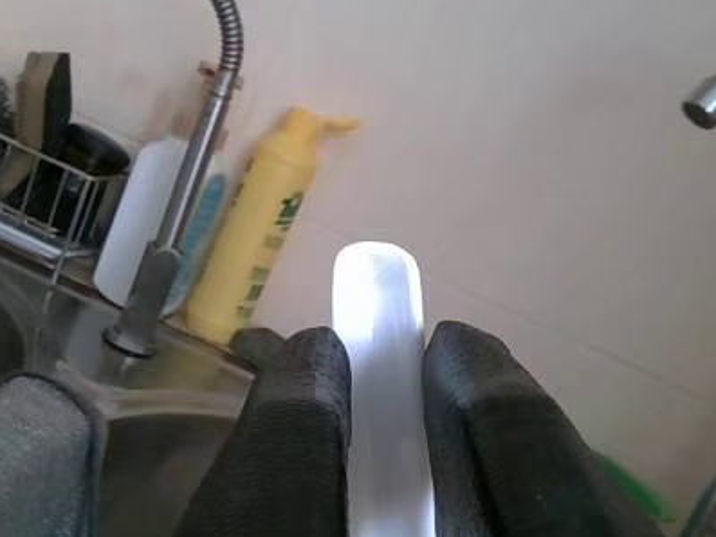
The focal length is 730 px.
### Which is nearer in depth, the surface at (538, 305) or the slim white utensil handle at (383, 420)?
The slim white utensil handle at (383, 420).

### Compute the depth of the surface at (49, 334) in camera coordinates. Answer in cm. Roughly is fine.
45 cm.

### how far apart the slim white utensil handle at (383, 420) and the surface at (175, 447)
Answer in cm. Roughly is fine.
35 cm.

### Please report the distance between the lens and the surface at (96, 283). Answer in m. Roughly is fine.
0.52 m.

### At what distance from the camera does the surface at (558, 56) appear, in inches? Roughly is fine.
22 in.

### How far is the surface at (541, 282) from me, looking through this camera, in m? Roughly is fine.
0.57 m.

